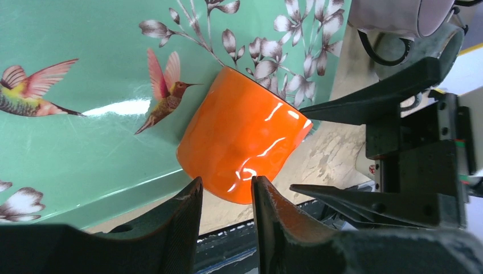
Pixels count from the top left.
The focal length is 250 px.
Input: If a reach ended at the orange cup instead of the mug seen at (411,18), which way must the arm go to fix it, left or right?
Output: Right.
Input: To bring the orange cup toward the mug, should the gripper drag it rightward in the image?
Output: Yes.
